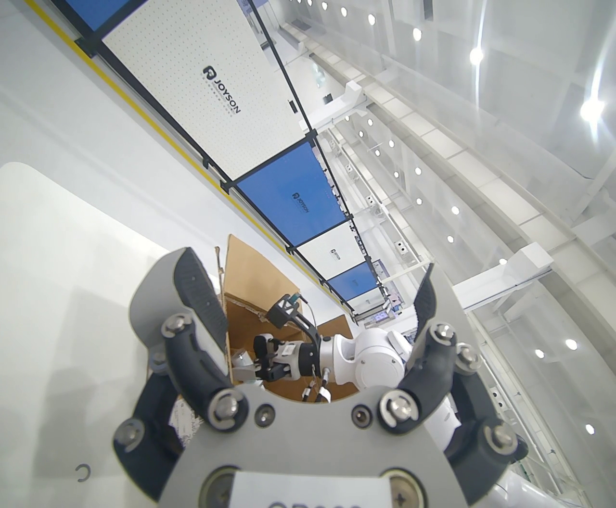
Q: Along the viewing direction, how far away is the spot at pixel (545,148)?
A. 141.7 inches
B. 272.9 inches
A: A
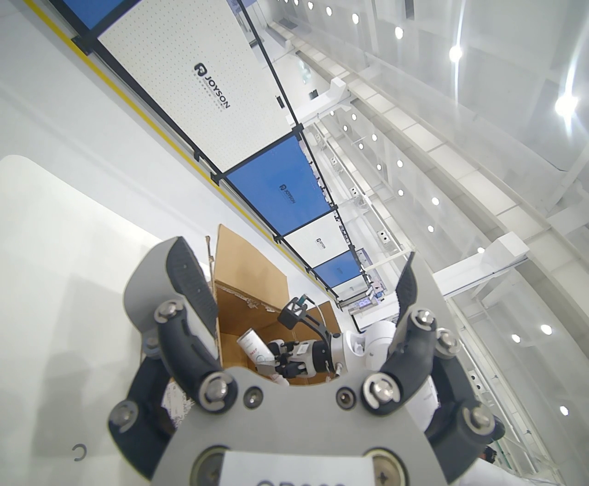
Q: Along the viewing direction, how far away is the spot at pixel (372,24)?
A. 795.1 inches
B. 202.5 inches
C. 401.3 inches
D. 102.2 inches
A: B
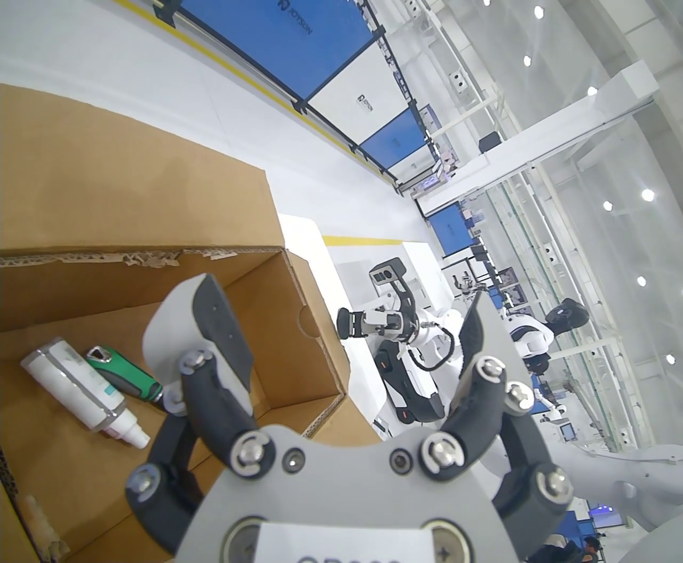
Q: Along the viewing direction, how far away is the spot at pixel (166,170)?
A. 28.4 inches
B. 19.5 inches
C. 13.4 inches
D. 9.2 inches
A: D
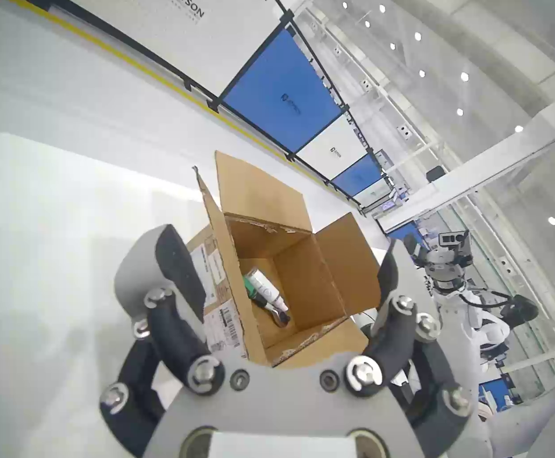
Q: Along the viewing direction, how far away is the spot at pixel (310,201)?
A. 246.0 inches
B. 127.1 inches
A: B
